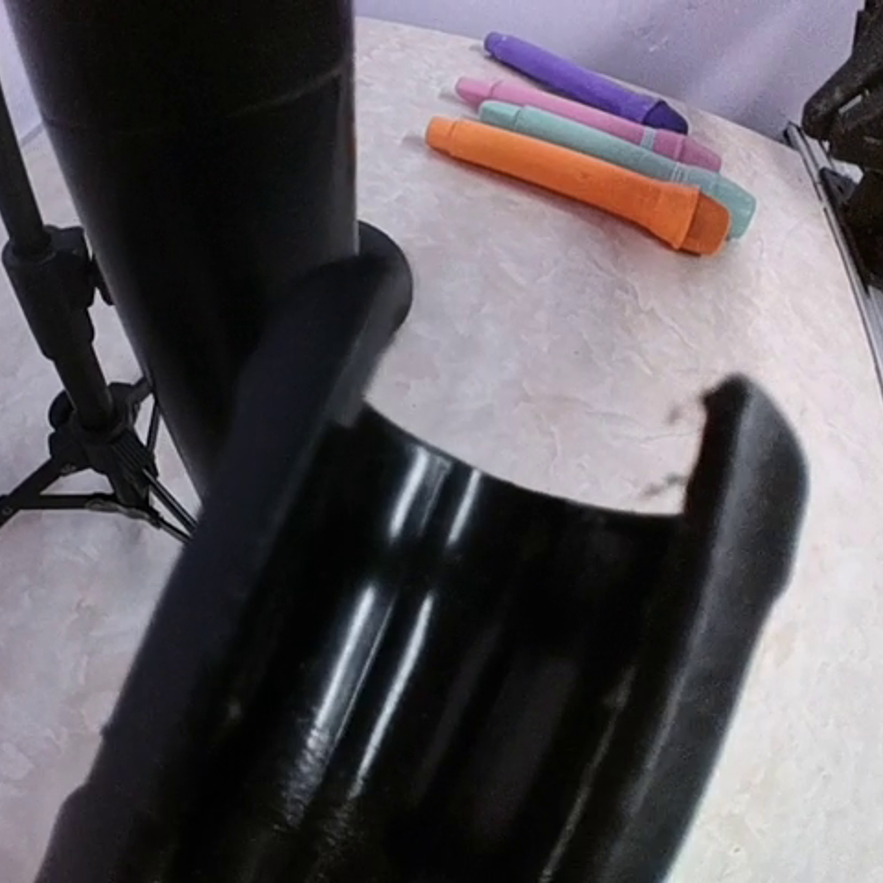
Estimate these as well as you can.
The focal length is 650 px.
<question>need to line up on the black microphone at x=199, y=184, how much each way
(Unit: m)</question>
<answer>left: 0.016 m; up: 0.084 m</answer>
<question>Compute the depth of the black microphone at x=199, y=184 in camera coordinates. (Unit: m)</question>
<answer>0.060 m</answer>
